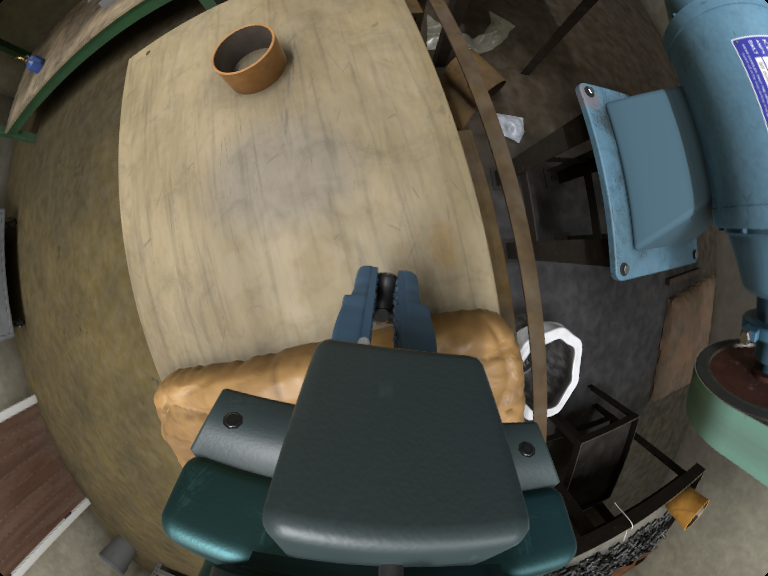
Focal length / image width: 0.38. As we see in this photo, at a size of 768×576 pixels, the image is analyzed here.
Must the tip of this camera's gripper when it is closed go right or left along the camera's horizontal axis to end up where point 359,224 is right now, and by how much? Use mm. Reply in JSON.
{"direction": "left", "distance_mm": 25}

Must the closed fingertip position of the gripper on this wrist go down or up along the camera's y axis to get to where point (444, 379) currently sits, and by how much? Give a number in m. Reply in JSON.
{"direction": "down", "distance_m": 0.019}

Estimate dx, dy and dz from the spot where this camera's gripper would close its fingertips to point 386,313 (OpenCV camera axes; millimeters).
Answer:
(0, 18, -6)

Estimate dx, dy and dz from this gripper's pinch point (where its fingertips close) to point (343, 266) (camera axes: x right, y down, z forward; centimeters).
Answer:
(-4.1, -1.7, 11.0)

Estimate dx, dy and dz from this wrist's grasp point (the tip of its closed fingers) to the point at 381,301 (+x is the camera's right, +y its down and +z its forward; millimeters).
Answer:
(-3, 12, -6)

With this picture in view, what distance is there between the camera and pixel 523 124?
63.5 cm

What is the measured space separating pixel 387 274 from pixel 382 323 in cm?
2.9

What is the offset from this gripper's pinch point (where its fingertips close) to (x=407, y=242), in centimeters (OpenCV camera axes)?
(2.1, -4.0, 10.8)

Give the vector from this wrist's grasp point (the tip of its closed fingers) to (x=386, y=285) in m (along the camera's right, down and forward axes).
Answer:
(0.000, 0.003, -0.009)

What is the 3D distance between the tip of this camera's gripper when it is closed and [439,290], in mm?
127

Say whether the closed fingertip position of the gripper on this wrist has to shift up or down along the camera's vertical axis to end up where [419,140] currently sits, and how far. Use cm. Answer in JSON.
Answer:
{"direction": "up", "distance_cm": 14.5}

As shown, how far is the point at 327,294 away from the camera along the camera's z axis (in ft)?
0.92

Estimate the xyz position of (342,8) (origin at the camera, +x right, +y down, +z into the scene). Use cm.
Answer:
(-5.2, -35.1, 23.8)

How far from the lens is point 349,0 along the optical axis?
23.6 centimetres

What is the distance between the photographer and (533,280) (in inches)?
12.04

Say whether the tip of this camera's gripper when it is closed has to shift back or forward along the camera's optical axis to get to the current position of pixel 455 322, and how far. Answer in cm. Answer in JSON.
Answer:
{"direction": "forward", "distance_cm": 9.1}

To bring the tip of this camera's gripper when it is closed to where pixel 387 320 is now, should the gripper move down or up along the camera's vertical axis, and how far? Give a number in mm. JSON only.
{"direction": "down", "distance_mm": 23}

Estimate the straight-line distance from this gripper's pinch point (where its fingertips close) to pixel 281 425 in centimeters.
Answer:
12.1
